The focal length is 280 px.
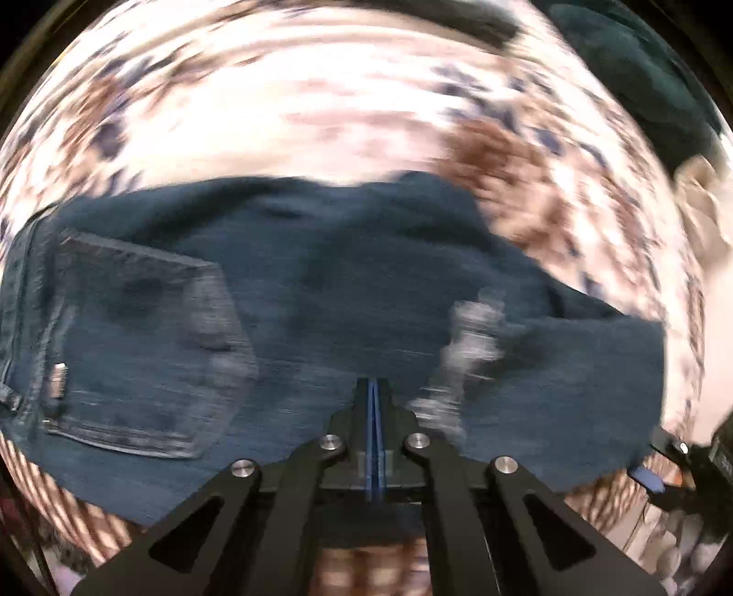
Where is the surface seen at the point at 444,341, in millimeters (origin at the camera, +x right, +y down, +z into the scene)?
(39, 16, 140)

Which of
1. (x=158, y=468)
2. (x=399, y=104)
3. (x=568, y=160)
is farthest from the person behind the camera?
(x=568, y=160)

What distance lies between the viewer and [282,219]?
13.5 centimetres

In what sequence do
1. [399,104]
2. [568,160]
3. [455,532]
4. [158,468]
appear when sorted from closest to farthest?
[455,532]
[158,468]
[399,104]
[568,160]

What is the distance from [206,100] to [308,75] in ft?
0.256

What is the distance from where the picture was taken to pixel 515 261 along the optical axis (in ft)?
0.512

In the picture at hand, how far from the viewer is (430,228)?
0.145 meters

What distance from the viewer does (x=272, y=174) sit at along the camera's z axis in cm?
13.8

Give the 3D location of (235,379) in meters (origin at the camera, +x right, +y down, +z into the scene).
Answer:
(-0.065, 0.034, 0.124)

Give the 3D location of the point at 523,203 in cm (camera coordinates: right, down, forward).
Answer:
(11.5, -7.9, 17.4)

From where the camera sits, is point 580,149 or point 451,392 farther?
point 580,149

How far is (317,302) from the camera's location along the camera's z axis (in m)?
0.133

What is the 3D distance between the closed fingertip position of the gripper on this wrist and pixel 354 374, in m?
0.008

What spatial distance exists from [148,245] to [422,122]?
0.630ft

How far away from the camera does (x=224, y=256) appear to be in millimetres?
129

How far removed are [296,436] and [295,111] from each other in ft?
0.629

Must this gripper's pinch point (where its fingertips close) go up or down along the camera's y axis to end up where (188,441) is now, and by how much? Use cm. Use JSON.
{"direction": "down", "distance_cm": 3.3}

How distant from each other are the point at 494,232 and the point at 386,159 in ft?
0.261

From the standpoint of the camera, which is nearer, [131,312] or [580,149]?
[131,312]

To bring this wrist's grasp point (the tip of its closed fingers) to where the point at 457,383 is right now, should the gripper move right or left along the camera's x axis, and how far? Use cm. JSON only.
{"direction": "right", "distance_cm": 4.7}

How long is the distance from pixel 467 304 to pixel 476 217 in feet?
0.177

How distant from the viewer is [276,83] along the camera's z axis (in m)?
0.146

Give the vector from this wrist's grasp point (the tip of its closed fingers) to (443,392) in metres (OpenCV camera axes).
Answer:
(0.039, 0.007, 0.006)

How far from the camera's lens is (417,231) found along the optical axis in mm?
145

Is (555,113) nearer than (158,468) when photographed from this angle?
No

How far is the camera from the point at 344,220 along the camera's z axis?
13.7 centimetres

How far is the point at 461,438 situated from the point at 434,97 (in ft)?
0.782
